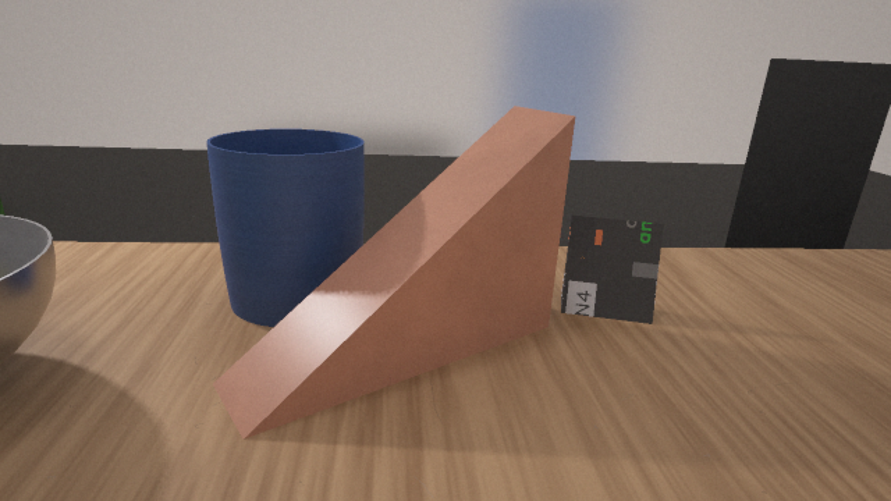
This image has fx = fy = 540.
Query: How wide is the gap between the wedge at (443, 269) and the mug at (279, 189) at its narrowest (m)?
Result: 0.025 metres
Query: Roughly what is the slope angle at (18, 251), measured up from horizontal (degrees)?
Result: 77°
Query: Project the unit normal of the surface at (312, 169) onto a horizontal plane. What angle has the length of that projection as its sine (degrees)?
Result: 90°
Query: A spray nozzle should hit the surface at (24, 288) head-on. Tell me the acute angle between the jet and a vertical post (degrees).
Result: 86°
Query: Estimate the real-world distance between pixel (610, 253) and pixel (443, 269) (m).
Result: 0.131 metres
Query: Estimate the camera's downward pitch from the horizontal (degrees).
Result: 21°
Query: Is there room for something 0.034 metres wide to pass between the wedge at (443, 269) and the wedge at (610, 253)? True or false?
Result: False
